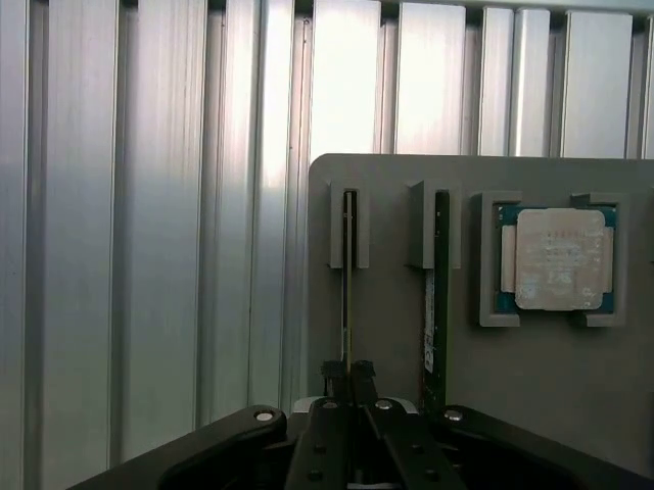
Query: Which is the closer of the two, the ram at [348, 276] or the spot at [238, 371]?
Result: The ram at [348, 276]
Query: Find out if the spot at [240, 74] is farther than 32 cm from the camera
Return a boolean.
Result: False
